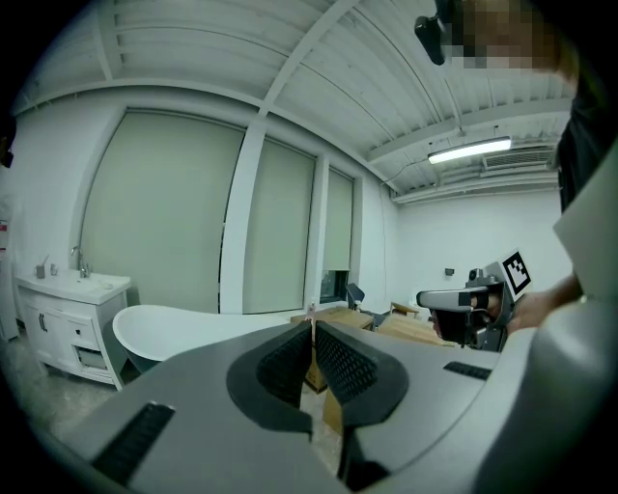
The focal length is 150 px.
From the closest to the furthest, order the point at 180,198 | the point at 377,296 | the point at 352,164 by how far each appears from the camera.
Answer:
the point at 180,198 → the point at 352,164 → the point at 377,296

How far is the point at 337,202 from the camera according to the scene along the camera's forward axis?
218.8 centimetres

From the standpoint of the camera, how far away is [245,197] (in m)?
1.29

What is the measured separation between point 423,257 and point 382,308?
4.337ft

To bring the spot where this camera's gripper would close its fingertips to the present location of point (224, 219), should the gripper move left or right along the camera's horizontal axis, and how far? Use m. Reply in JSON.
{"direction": "left", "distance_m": 0.861}

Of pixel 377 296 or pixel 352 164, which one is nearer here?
pixel 352 164

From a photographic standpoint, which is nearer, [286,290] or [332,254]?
[286,290]

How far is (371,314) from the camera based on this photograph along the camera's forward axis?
1714 millimetres

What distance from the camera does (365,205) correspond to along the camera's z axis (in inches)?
88.93

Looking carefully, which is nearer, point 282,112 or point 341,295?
point 282,112

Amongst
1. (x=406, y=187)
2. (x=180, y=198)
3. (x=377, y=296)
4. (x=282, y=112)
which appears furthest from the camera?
(x=406, y=187)

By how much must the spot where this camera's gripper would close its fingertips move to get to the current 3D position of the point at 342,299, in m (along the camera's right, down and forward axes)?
(0.523, 0.827, 2.215)

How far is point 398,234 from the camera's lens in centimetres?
292.3

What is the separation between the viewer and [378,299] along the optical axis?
2.47m

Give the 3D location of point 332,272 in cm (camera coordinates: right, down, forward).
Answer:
(37.3, 43.1, 240.9)

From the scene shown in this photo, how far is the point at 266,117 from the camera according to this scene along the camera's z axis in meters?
1.34

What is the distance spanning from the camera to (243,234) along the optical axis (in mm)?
1290

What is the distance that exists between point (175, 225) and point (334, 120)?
84.96 inches

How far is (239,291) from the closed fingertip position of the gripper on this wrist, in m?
1.38

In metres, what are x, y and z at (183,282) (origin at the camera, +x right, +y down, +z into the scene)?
(-1.174, 0.328, 1.085)

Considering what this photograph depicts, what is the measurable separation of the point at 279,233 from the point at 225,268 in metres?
0.71

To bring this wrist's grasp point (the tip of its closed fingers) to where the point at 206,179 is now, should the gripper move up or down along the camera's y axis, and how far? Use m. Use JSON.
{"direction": "up", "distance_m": 0.722}

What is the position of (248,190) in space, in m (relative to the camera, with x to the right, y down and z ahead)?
(-0.601, -0.551, 1.305)

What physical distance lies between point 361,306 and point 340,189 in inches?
75.70

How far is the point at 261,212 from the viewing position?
1.55 m

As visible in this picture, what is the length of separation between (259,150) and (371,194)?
1.91 meters

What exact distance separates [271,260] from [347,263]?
1243mm
